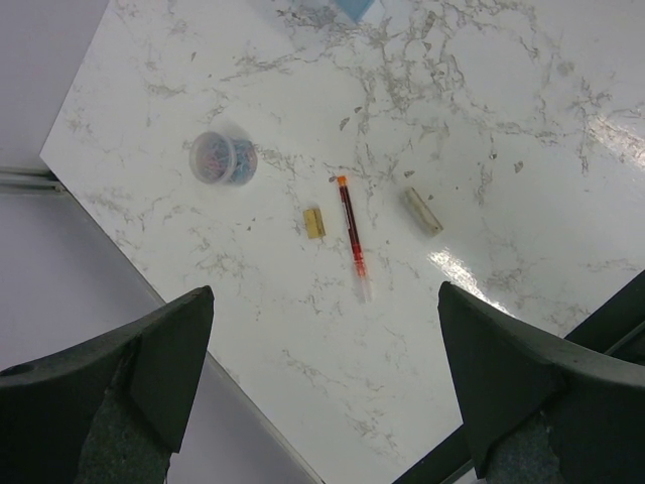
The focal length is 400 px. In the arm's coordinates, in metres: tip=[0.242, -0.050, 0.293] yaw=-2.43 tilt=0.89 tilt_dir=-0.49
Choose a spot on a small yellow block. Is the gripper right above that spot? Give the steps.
Small yellow block: at (312, 216)
Where the gripper would land: (438, 244)
Gap right in the image: about -0.132 m
Gap up in the image: about 0.029 m
Image right, in the arm's axes = (cos(yaw), sin(yaw)) = (cos(-2.43), sin(-2.43)) = (-0.757, -0.653)
Image up, in the arm's axes = (-sin(yaw), cos(yaw)) = (0.653, -0.757)
Move = gap right * image right + gap up * image up = -0.132 * (-0.757, -0.653) + 0.029 * (0.653, -0.757) = (0.119, 0.064) m
Goal = tip + move = (0.242, -0.050) + (0.119, 0.064) = (0.361, 0.014) m
Distance to move = sqrt(0.119^2 + 0.064^2) = 0.135 m
Lined up (within 0.02 m)? 0.135 >= 0.02, so no
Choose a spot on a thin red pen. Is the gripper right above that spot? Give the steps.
Thin red pen: at (359, 261)
Where the gripper would land: (438, 244)
Gap right in the image: about -0.083 m
Gap up in the image: about -0.021 m
Image right, in the arm's axes = (cos(yaw), sin(yaw)) = (cos(-2.43), sin(-2.43)) = (-0.757, -0.653)
Image up, in the arm's axes = (-sin(yaw), cos(yaw)) = (0.653, -0.757)
Move = gap right * image right + gap up * image up = -0.083 * (-0.757, -0.653) + (-0.021) * (0.653, -0.757) = (0.049, 0.070) m
Goal = tip + move = (0.242, -0.050) + (0.049, 0.070) = (0.291, 0.020) m
Distance to move = sqrt(0.049^2 + 0.070^2) = 0.085 m
Lined up (within 0.02 m)? 0.085 >= 0.02, so no
